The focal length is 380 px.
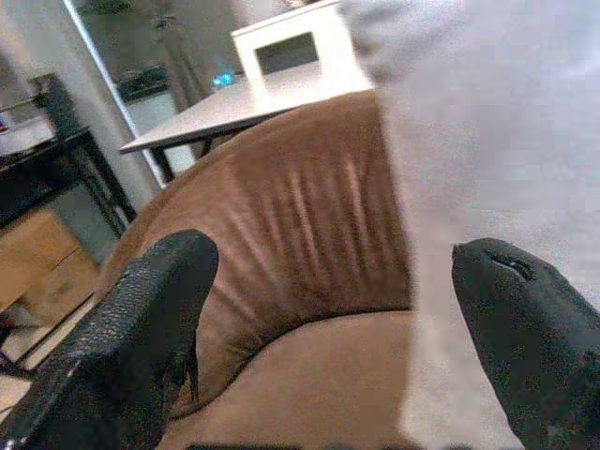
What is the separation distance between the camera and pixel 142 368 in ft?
0.211

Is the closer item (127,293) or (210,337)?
(127,293)

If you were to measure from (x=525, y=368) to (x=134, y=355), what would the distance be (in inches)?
2.79

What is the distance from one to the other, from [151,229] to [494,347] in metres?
0.631

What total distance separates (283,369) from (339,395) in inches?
4.86

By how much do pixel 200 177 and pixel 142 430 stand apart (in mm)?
659

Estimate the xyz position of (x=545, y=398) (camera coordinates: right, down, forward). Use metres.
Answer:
(0.043, 0.031, 0.067)

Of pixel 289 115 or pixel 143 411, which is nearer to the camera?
pixel 143 411

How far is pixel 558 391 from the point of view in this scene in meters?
0.064

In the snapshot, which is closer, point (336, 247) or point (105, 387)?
point (105, 387)

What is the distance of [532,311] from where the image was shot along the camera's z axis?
0.070 m

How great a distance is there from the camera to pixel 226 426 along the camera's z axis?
58.7cm

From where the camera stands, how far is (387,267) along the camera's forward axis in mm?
668

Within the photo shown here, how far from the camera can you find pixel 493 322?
0.270 ft

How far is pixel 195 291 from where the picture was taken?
8.5cm

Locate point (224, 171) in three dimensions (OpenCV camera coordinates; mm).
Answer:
(-144, -98, 697)

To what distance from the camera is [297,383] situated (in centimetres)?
61.2
